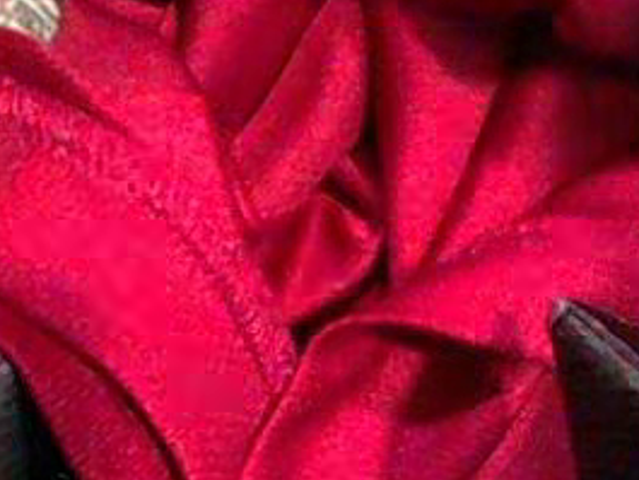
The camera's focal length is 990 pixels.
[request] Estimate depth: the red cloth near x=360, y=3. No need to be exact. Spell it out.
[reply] sixteen centimetres
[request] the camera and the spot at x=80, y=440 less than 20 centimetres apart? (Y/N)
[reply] Y
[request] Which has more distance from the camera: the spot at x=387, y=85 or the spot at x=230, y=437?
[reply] the spot at x=387, y=85
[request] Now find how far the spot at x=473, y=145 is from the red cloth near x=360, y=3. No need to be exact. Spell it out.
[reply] three centimetres
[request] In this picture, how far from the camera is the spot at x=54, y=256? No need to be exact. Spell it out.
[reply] ten centimetres
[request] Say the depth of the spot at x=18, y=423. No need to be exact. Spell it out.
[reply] ten centimetres
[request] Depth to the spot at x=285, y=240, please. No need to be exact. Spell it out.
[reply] fourteen centimetres
